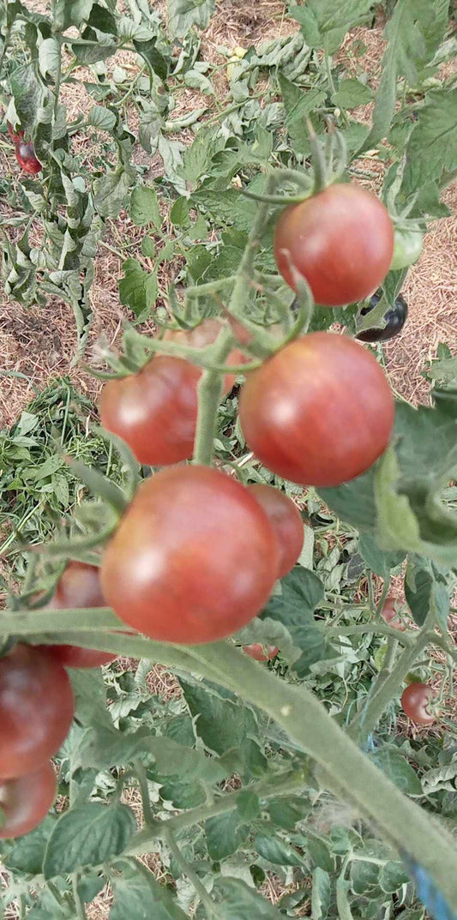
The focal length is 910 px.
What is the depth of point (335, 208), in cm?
29.0
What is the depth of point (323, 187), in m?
0.295
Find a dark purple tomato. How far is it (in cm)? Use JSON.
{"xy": [317, 410], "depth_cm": 25.2}
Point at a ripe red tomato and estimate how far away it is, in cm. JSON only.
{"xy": [189, 556], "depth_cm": 23.9}
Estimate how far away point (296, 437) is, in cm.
25.5
